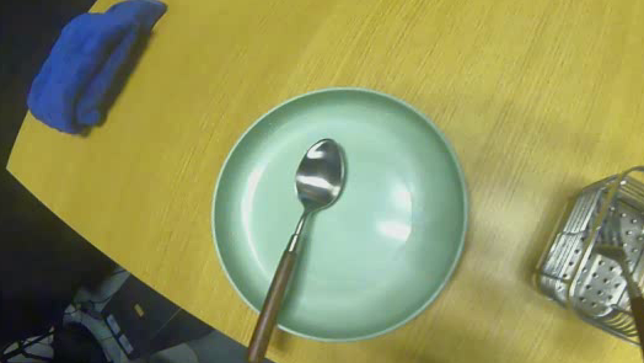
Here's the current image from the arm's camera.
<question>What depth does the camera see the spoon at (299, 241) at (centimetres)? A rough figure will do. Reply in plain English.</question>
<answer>It's 31 centimetres away.</answer>
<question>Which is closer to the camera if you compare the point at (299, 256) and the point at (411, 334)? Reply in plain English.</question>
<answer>The point at (411, 334).</answer>
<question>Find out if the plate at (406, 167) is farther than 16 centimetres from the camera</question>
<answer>yes</answer>
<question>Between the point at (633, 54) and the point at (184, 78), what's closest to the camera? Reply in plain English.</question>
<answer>I'd say the point at (633, 54).</answer>
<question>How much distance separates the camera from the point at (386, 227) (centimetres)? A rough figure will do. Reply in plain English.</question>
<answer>About 30 centimetres.</answer>
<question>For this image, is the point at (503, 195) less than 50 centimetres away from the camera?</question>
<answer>yes</answer>
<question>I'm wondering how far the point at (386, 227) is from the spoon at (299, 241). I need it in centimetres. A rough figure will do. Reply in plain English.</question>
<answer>Around 7 centimetres.</answer>
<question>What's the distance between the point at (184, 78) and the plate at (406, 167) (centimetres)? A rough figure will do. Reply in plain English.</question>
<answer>Around 28 centimetres.</answer>
